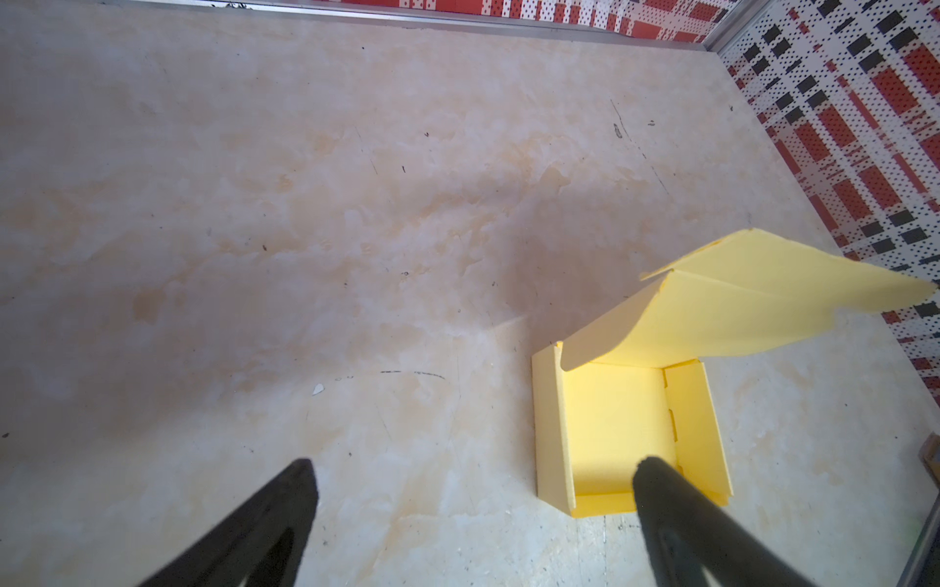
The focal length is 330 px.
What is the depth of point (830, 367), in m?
0.431
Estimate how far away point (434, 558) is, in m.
0.213
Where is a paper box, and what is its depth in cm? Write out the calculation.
Pixel: (752, 294)
Endpoints: (554, 506), (809, 247)
Apparent size = √((809 − 554)² + (506 − 247)²) = 363 px
Physical size ≈ 19.7 cm
Depth = focal length × physical size / apparent size = 330 × 19.7 / 363 = 17.9 cm
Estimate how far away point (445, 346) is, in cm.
26.1
